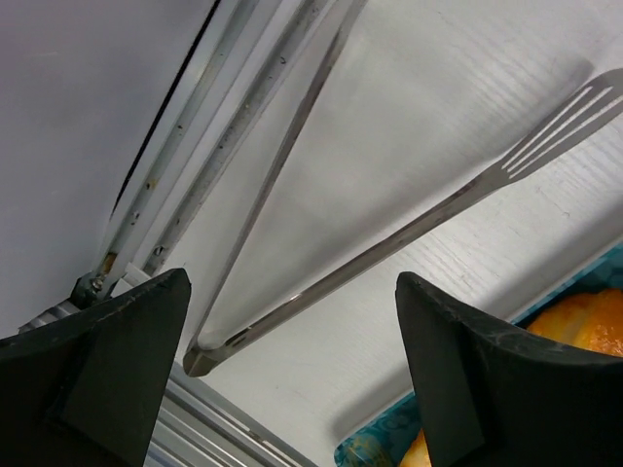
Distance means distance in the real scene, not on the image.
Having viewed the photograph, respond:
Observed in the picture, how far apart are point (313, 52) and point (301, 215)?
0.269 feet

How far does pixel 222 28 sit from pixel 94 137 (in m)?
0.098

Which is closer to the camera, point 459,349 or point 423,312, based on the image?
point 459,349

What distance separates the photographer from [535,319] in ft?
0.611

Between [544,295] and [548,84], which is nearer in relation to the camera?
[548,84]

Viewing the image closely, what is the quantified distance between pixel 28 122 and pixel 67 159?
4.1 centimetres

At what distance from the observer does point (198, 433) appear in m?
0.318

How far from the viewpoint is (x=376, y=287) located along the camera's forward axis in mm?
218

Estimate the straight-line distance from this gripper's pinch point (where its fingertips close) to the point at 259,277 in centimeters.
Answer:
8.8

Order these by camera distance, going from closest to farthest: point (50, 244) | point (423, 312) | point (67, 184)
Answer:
1. point (423, 312)
2. point (67, 184)
3. point (50, 244)

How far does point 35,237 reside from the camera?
228mm

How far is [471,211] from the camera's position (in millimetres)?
189

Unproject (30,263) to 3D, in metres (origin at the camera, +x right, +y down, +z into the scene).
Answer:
(-0.175, 0.017, 0.241)

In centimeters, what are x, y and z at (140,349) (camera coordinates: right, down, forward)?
(-4.7, 3.2, 10.9)

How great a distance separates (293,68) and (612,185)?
15.5 cm

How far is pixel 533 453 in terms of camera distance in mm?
64

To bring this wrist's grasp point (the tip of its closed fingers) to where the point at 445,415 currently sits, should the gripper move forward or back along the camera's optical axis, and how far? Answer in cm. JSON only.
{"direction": "back", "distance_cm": 5.2}

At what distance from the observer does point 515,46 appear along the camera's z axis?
158 mm

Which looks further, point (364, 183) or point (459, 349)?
point (364, 183)

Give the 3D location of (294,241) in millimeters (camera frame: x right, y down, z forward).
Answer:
(-6, 3, 219)

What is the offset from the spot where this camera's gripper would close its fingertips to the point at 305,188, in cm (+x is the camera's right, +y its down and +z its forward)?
(0.6, -4.3, 5.5)

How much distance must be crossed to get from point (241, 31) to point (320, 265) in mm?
146

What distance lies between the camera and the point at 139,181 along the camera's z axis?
0.283 m

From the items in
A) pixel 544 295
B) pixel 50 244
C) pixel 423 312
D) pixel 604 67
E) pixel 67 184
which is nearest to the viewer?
pixel 423 312

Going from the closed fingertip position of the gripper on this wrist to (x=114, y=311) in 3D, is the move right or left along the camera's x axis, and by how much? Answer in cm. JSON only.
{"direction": "left", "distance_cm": 4.4}

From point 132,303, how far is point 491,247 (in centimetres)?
16.9

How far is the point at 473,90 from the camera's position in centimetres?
16.8
